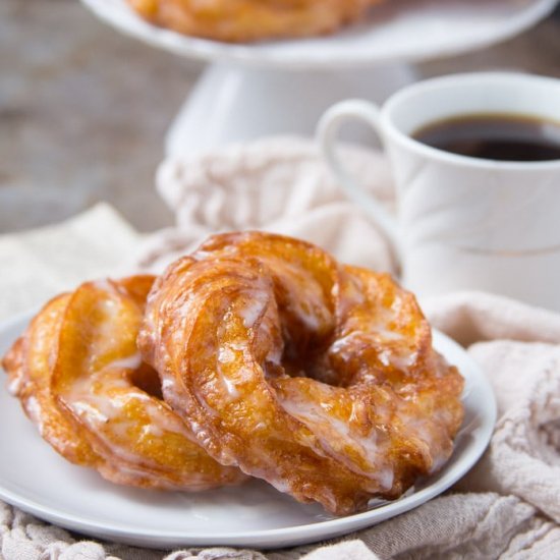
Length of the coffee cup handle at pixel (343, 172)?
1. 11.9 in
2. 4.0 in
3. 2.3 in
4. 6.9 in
3.
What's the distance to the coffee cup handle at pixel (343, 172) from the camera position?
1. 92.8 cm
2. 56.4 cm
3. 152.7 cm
2.
